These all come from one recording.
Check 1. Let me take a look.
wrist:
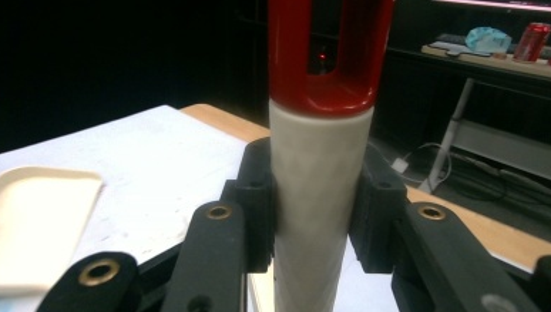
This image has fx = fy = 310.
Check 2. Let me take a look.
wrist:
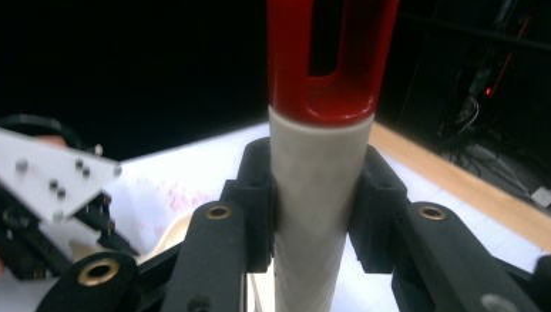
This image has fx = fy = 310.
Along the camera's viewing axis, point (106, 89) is 1.04 metres out.
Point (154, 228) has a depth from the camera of 0.34 metres.
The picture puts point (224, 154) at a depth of 0.46 metres.
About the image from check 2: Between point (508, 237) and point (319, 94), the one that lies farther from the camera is point (508, 237).
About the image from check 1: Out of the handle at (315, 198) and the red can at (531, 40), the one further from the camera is the red can.
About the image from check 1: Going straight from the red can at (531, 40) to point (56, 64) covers 1.59 metres.
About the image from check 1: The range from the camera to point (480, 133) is 1.45 metres.
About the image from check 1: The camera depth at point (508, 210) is 1.55 metres.
